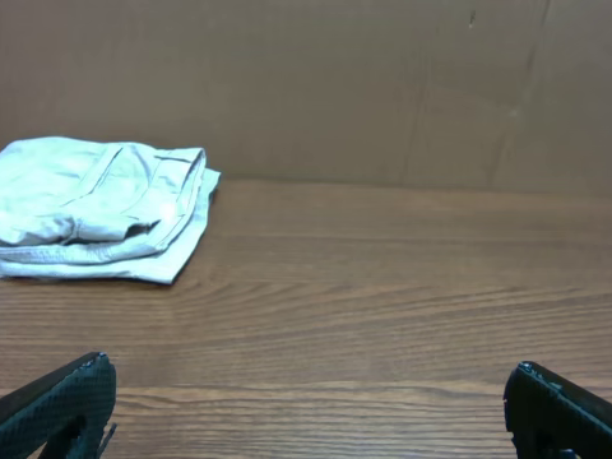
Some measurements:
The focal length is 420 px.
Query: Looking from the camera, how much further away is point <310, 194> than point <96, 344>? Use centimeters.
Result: 26.8
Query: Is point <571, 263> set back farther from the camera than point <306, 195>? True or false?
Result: False.
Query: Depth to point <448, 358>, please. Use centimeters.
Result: 33.6
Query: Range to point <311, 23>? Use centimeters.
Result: 52.4
